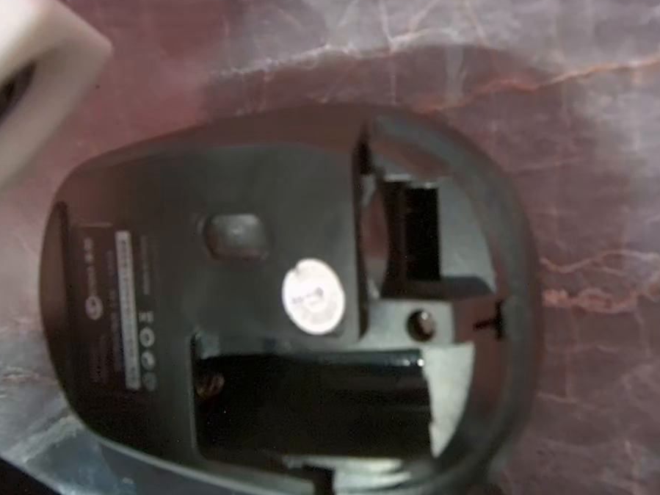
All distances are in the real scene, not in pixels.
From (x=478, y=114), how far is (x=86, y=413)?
0.088 metres

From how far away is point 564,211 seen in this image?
0.274ft

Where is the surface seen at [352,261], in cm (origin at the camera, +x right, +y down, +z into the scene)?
(0.4, 0.2, 6.9)

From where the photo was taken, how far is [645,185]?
7.7cm

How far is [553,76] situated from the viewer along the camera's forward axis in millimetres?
80

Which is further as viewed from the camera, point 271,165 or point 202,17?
point 202,17

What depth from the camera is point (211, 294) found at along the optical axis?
0.083m

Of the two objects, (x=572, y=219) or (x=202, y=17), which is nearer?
(x=572, y=219)

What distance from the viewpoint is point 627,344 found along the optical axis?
8.3cm

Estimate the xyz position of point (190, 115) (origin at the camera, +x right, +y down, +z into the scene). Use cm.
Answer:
(-2.9, -2.7, 11.4)

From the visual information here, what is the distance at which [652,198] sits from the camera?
7.7 cm

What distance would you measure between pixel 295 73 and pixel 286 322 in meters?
0.050

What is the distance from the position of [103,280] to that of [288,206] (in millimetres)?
41

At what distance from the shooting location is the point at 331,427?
0.267 ft

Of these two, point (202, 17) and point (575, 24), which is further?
point (202, 17)

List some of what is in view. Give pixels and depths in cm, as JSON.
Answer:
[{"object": "black mouse", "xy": [264, 260], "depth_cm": 7.7}]

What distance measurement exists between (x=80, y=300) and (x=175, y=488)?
6.1cm

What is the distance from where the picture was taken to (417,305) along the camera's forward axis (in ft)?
0.216
